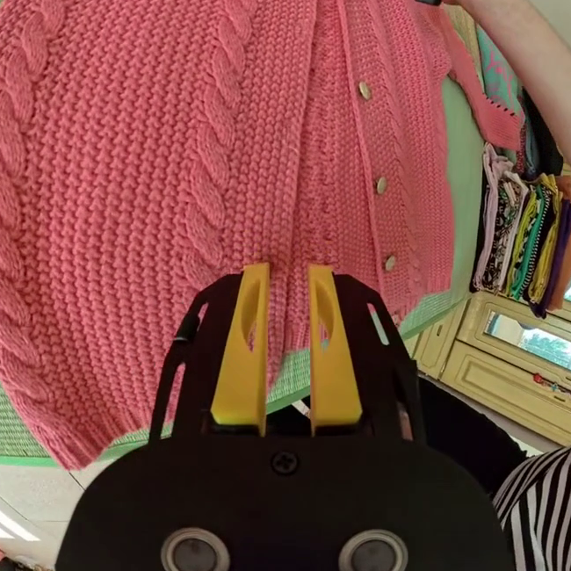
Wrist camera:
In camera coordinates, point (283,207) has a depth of 14.0 cm.
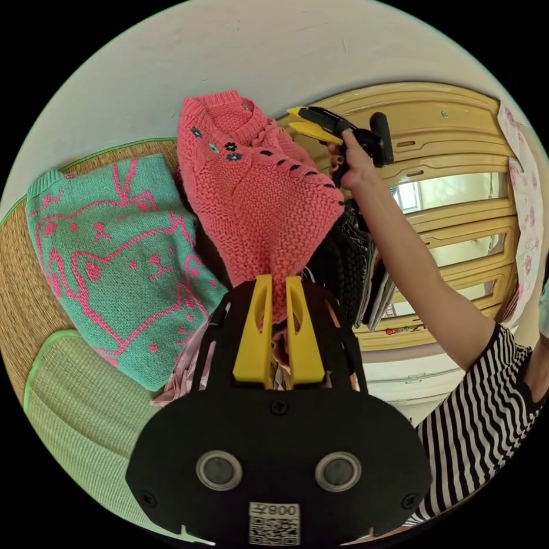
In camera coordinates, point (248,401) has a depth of 4.7 cm.
